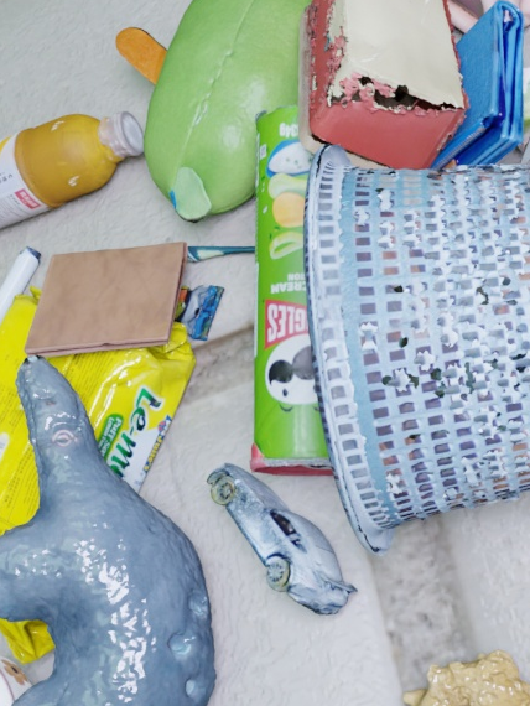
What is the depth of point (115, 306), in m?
0.787
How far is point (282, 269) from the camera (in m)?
0.694
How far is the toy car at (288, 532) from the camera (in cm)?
70.2
